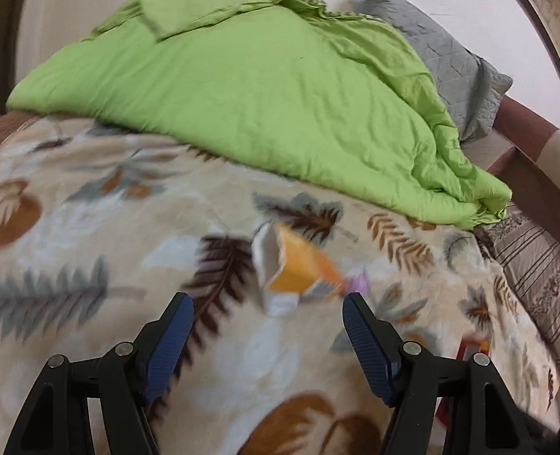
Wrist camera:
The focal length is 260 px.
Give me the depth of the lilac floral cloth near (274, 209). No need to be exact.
No lilac floral cloth in view, so I can't say.
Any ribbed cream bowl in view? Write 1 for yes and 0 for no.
0
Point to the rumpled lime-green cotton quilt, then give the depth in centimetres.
(254, 88), 40 cm
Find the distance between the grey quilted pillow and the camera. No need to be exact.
57 cm
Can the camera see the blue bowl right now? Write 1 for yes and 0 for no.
0
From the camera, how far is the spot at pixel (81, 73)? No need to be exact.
28 cm
